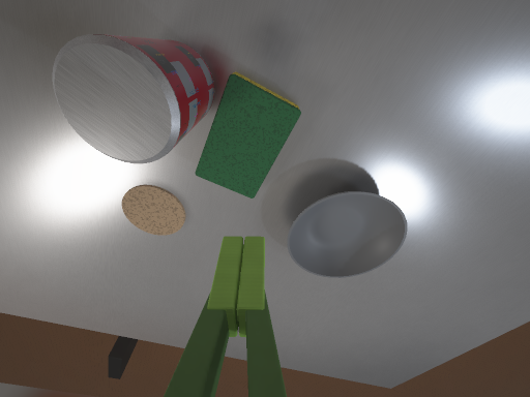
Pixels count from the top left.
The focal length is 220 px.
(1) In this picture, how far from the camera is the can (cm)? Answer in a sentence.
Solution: The camera is separated from the can by 12.9 cm.
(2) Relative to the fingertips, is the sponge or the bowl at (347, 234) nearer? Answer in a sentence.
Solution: Of the bowl and the sponge, the fingertips are closer to the sponge.
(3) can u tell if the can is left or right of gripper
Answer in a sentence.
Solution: Relative to the gripper, the can is on the left.
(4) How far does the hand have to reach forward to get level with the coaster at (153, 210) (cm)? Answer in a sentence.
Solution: The forward distance from the fingertips along the approach axis to the coaster is 16.2 cm.
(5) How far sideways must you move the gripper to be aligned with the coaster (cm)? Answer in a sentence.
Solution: With respect to the gripper tips, the lateral displacement of the coaster is 14.3 cm to the left.
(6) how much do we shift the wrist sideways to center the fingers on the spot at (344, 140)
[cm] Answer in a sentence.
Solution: Centering the tool tip on the spot at (344, 140) calls for a sideways translation of 10.0 cm to the right.
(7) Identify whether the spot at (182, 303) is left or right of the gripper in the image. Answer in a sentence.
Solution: Measured against the claw, the spot at (182, 303) lies left.
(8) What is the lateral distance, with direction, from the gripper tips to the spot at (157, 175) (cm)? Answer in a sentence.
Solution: I need to move sideways to line up with the spot at (157, 175), and the move is 12.5 cm to the left.
